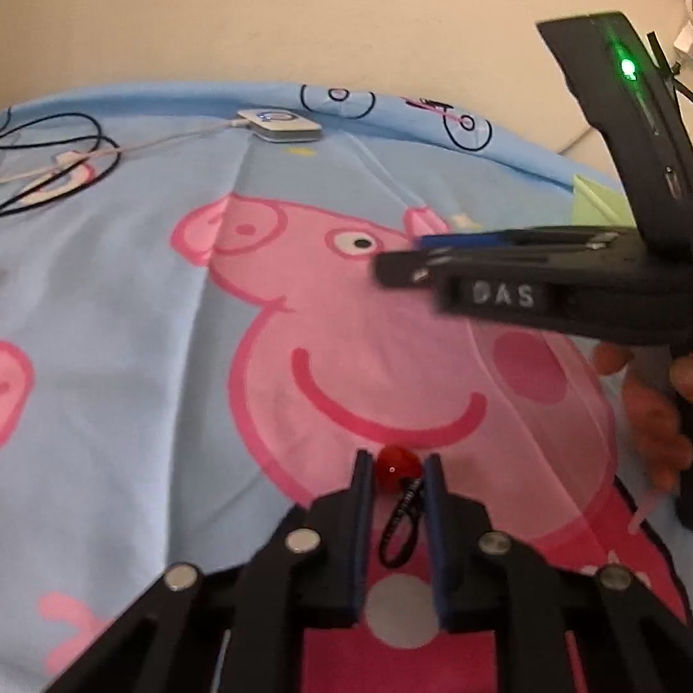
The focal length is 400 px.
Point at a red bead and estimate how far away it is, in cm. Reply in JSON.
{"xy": [395, 462], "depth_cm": 12.4}
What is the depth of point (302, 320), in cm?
16.2
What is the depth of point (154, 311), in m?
0.141
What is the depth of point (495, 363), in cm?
17.9
